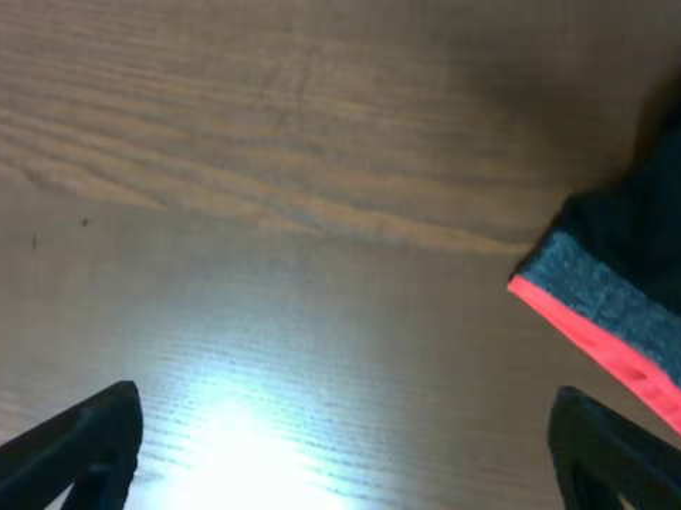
> In order to align with the hemmed pink cloth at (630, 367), should the arm translate left or right?
right
> Along the direction of approach, how far does the hemmed pink cloth lie ahead of the tips?
about 15.6 centimeters
